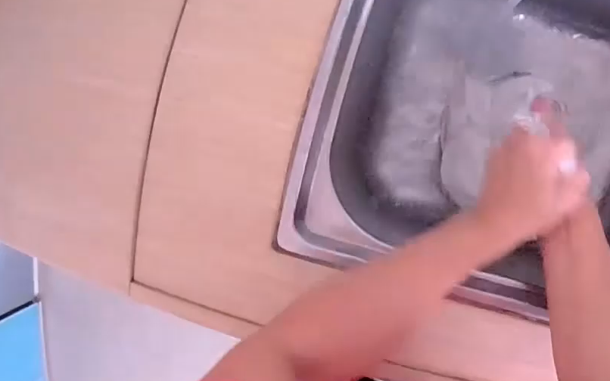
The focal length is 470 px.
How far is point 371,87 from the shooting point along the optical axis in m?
0.533

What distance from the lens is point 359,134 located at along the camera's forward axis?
0.535 metres

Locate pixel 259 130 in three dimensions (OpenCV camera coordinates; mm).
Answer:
(-44, -56, 429)

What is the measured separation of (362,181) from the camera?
0.533m

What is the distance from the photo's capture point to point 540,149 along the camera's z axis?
1.085 feet

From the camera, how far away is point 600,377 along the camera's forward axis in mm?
262

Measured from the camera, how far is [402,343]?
1.164 feet

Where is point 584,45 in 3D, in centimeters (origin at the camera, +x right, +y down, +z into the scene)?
(32.4, -19.2, 47.3)

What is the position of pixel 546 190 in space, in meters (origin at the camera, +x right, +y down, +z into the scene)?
(0.186, -0.003, 0.327)

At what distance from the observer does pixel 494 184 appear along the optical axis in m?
0.356

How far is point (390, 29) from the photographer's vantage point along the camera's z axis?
0.520 meters

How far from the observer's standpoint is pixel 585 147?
1.621 feet
